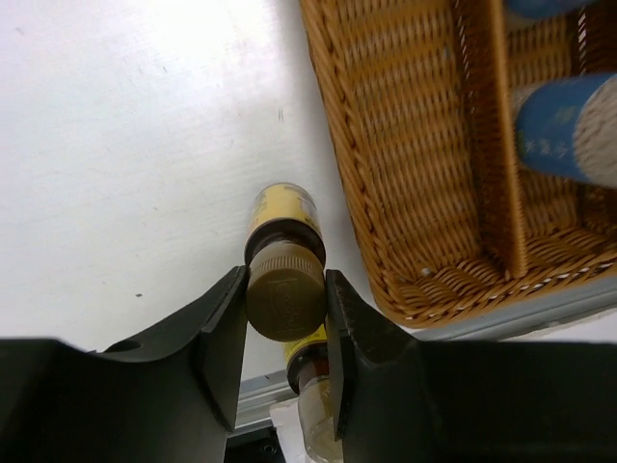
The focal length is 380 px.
- the spot at 281,338 depth from viewpoint: 0.132 metres
- the spot at 391,104 depth from viewpoint: 0.268 metres
- the spot at 52,241 depth from viewpoint: 0.276 metres
